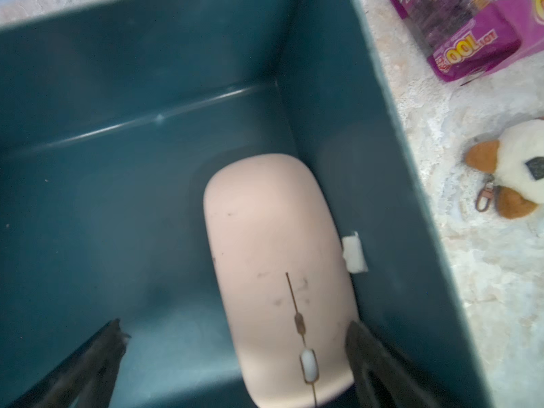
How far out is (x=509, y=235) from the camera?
280 mm

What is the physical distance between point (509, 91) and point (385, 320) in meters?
0.329

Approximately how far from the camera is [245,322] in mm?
100

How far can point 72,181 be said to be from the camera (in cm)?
11.1

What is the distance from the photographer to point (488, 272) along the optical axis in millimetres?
277

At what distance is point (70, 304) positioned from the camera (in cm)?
10.6

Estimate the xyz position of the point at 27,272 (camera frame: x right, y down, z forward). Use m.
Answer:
(-0.130, 0.034, 0.104)

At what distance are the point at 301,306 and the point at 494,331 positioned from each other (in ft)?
0.938

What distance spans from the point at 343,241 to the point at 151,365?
11.2 cm

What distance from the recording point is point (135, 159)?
0.118 meters

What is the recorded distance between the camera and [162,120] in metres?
0.122

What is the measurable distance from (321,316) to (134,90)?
0.426 ft

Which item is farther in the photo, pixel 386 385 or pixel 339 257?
pixel 339 257

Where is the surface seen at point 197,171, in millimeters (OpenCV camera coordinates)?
(-42, -17, 123)

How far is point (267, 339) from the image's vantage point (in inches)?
3.94

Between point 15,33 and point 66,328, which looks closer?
point 15,33
